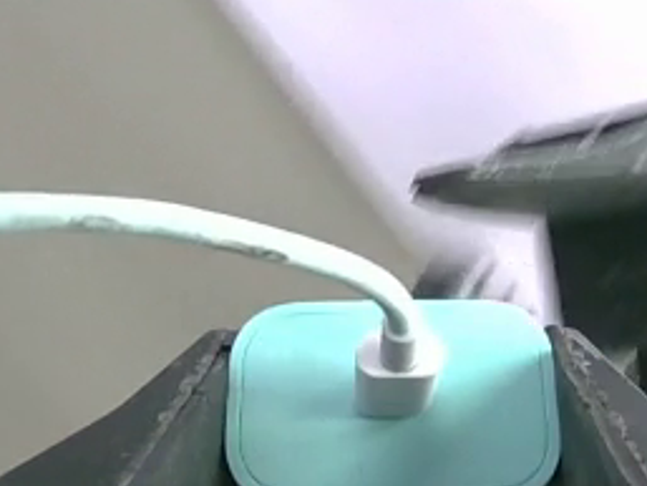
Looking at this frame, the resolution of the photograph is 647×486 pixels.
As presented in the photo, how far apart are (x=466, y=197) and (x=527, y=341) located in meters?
0.076

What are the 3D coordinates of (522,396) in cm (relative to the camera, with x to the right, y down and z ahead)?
(2.6, 2.0, 12.5)

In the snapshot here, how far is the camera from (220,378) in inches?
5.03

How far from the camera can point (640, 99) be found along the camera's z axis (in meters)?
0.761

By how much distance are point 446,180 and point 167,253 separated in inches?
17.67

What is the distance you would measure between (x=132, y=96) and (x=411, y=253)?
277 millimetres

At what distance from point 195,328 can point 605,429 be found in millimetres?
524

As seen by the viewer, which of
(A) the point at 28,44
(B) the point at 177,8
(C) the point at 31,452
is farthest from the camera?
(B) the point at 177,8

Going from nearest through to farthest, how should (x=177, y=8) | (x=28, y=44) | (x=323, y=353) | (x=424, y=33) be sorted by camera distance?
1. (x=323, y=353)
2. (x=28, y=44)
3. (x=177, y=8)
4. (x=424, y=33)

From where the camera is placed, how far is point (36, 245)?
1.820ft

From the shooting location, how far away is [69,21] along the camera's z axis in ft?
2.132

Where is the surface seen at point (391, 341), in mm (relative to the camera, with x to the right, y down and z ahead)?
(8, 12, 120)

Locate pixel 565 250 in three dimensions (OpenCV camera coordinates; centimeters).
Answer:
(6.3, 0.2, 25.1)

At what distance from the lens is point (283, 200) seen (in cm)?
72.9

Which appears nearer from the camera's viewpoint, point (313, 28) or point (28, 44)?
point (28, 44)

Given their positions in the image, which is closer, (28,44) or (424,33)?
(28,44)

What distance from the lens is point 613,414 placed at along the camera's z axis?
10.6 centimetres

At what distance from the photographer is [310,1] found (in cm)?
82.7

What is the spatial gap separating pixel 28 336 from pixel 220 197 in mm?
193

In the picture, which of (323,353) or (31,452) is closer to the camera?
(323,353)

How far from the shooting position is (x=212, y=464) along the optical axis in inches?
4.75

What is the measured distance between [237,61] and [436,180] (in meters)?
0.592

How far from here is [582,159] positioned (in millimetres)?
198
